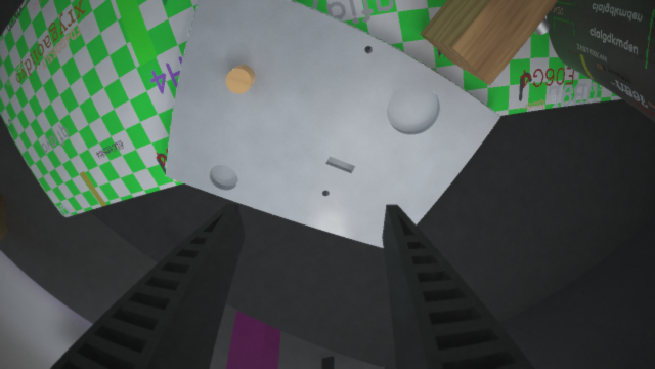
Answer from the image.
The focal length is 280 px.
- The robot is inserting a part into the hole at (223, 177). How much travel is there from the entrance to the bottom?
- 0.5 cm
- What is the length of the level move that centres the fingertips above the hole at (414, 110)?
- 5.8 cm
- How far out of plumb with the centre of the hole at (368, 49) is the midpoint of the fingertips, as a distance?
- 5.5 cm
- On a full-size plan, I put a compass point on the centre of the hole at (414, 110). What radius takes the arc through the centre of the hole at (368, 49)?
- 4.4 cm
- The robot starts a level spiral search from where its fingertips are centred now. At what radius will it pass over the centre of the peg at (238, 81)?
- 5.2 cm
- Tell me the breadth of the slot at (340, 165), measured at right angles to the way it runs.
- 0.6 cm
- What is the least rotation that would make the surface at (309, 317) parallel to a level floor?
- 0°
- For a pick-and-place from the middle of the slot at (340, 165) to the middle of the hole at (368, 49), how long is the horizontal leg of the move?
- 7.3 cm
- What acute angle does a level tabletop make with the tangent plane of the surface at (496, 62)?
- 0°
